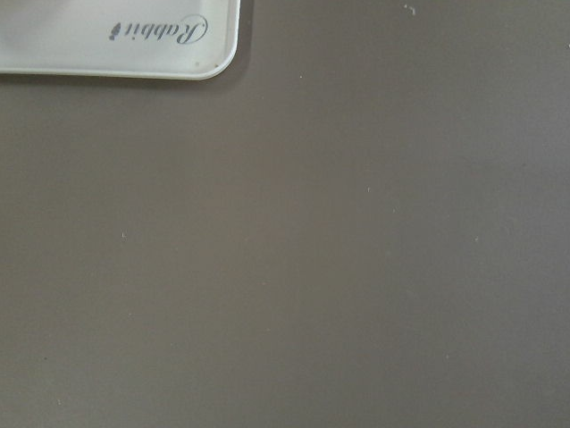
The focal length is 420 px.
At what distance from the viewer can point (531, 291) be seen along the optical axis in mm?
331

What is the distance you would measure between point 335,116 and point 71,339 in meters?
0.291

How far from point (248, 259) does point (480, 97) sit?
0.235 metres

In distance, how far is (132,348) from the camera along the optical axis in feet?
1.131

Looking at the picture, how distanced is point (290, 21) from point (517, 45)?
19.2 cm

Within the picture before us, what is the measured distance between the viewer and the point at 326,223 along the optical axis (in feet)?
1.130

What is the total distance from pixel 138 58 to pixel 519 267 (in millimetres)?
363

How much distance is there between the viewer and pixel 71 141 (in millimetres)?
363

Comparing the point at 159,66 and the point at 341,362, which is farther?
the point at 159,66

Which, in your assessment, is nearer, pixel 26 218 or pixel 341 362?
pixel 341 362

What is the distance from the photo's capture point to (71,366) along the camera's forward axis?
346 millimetres

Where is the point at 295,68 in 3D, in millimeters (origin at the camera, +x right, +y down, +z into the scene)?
(9, -125, 357)

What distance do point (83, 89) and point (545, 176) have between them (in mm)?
399

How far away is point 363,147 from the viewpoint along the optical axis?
13.70 inches

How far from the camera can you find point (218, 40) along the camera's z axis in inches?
14.06

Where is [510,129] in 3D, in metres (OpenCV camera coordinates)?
(0.186, -0.070, 0.342)

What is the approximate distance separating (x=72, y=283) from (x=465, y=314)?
1.070 feet

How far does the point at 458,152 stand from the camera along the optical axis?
34.3 centimetres

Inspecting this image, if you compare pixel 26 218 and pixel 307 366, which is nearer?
pixel 307 366

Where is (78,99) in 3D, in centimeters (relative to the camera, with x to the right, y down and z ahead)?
(-18.2, -10.1, 36.6)

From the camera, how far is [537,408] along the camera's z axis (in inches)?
12.74
